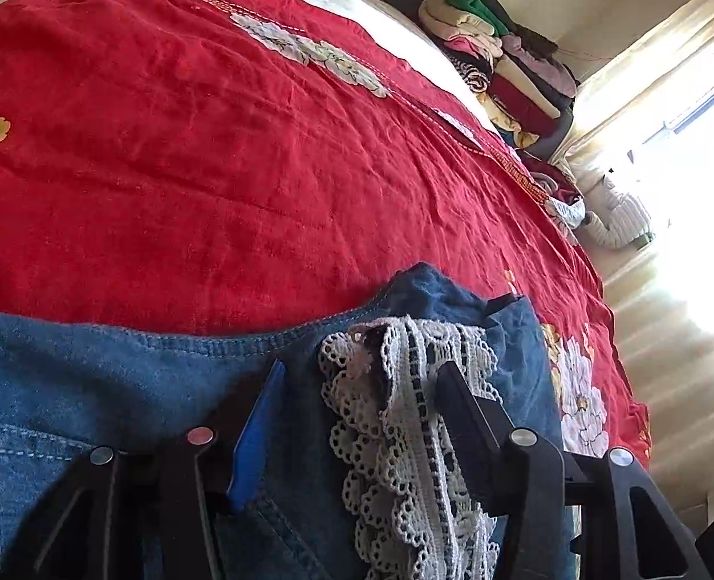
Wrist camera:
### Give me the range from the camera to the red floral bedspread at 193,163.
5.6 inches

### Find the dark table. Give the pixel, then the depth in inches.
The camera can't see the dark table from here.

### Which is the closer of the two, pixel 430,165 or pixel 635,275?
Pixel 430,165

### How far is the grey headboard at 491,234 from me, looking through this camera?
I can't see the grey headboard here.

